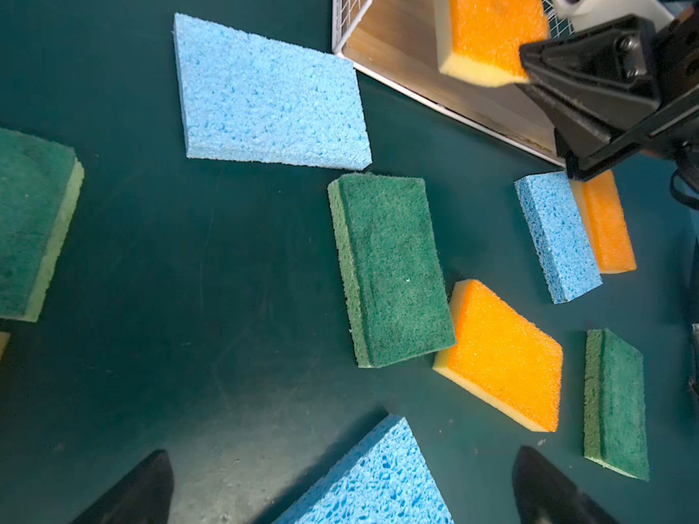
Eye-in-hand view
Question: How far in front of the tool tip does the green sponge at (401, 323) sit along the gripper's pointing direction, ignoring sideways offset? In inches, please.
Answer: 4.2in or so.

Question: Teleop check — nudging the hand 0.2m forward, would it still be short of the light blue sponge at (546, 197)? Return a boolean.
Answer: true

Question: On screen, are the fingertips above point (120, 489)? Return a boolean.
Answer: True.

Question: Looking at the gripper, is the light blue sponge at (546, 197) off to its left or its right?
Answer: Right, as far as I can tell.

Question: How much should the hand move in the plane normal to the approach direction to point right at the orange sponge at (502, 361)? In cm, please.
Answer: It's 11.6cm right and 9.0cm down in the gripper's frame.

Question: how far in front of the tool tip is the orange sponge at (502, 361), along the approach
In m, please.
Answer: 0.126m or so.

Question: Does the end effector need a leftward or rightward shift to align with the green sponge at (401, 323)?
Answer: Right, that's it.

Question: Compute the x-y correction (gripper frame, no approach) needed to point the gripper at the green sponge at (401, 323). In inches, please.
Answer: To line the gripper up with the green sponge at (401, 323) in its own frame, it should move 1.4in right and 1.7in down.

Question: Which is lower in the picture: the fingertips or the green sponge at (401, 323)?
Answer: The fingertips are lower in the picture.

